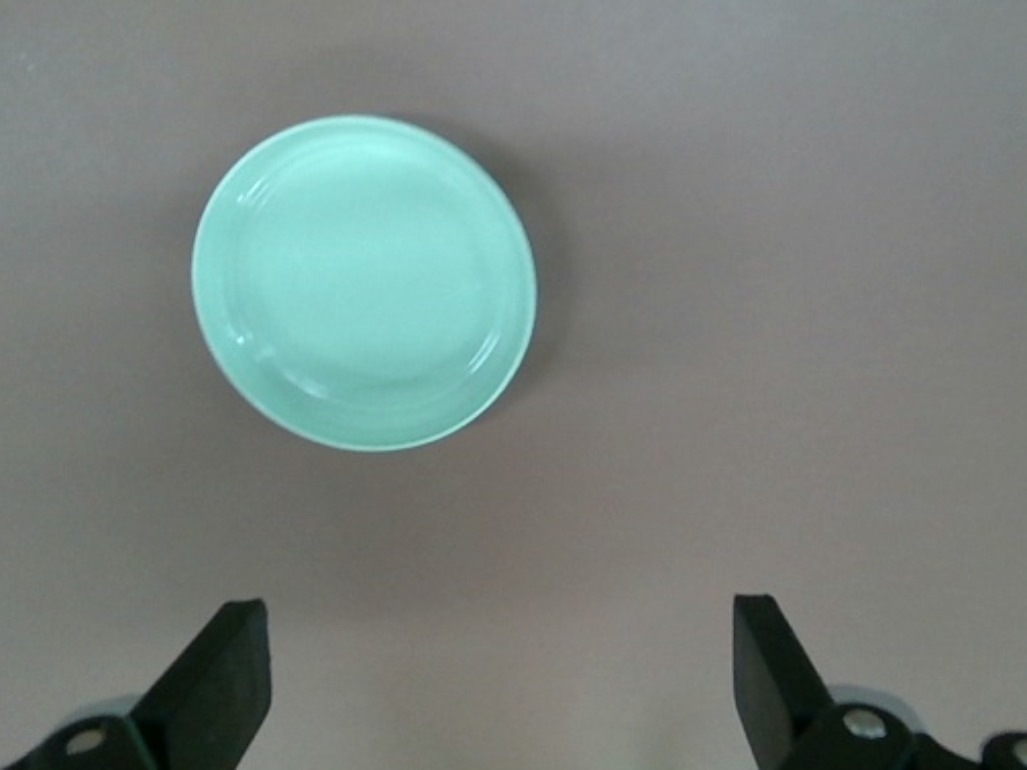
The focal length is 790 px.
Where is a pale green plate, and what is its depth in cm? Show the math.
Location: (365, 267)
Opposite edges: (192, 283), (534, 283)
Size in pixels = 534 - 192 = 342 px
True size ≈ 19.8 cm
Distance = focal length · true size / size in pixels = 790 · 19.8 / 342 = 45.7 cm
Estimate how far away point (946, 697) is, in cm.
55.2
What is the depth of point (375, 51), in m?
0.440
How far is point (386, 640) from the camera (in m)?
0.551
